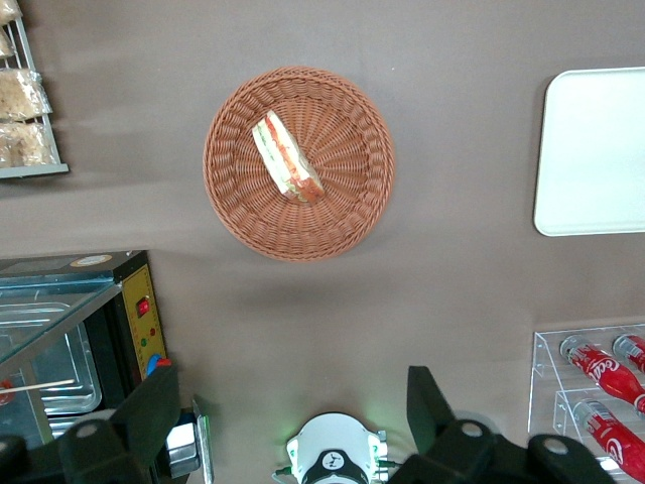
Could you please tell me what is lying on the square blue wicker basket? The wicker basket is actually round and brown, and a sandwich is lying on it.
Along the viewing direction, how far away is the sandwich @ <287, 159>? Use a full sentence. From the lens, the sandwich @ <287, 159> is about 54.3 centimetres away.
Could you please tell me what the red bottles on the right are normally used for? They are normally used for holding a drink.
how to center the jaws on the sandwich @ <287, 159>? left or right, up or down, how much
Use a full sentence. Before approaching the sandwich @ <287, 159>, the arm must first move 3.8 centimetres left and 10.9 centimetres up.
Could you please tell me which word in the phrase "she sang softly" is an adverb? The adverb is "softly", because it describes how she sang.
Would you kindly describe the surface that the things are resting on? They are resting on a plain, smooth grey surface.
